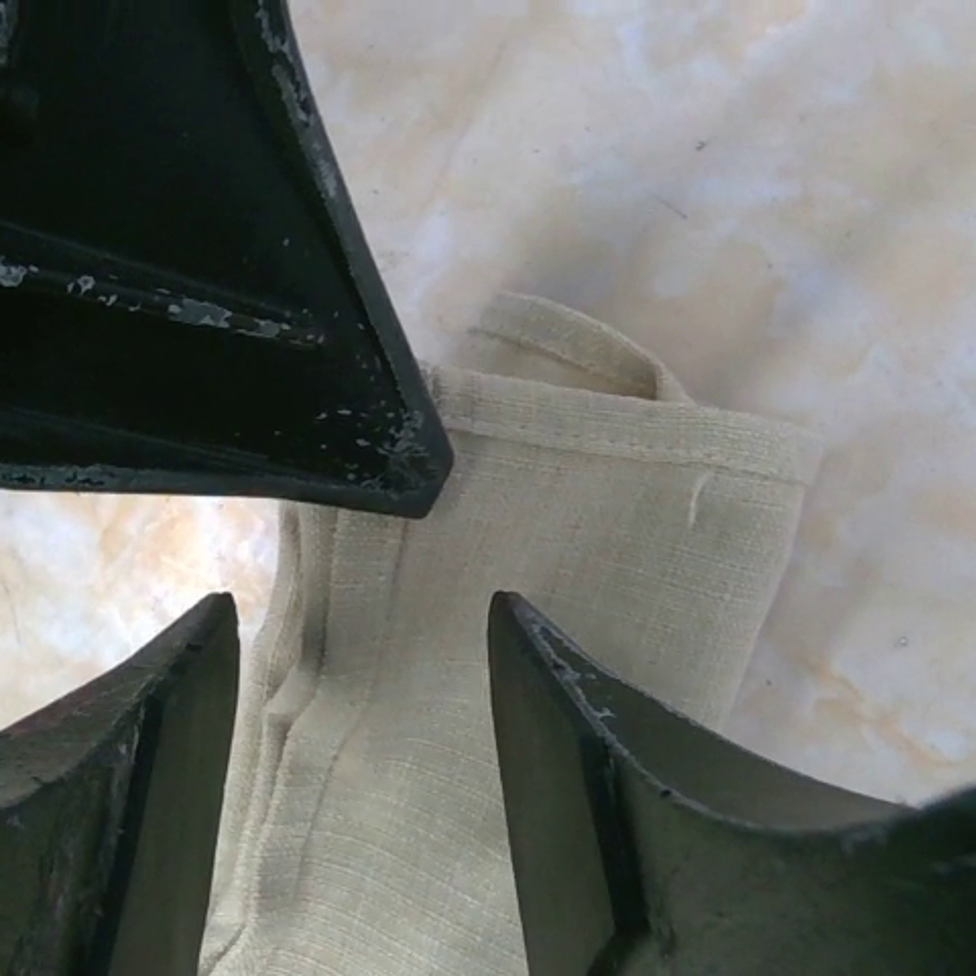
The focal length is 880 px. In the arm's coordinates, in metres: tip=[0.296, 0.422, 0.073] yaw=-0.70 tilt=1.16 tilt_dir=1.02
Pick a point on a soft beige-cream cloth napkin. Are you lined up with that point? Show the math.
Soft beige-cream cloth napkin: at (617, 509)
Going straight down, the gripper lands at: (413, 633)
Gap right in the picture ~ 0.042 m
Gap up in the picture ~ 0.021 m
Picture right, in the arm's axes = (cos(yaw), sin(yaw)) = (cos(-0.70), sin(-0.70)) = (0.765, -0.644)
Picture up, in the arm's axes = (-sin(yaw), cos(yaw)) = (0.644, 0.765)
Move = gap right * picture right + gap up * picture up = 0.042 * (0.765, -0.644) + 0.021 * (0.644, 0.765) = (0.046, -0.011) m
Goal = tip + move = (0.296, 0.422) + (0.046, -0.011) = (0.342, 0.411) m
Length of the move = sqrt(0.046**2 + (-0.011)**2) = 0.047 m
Lined up (within 0.02 m)? 0.047 >= 0.02, so no
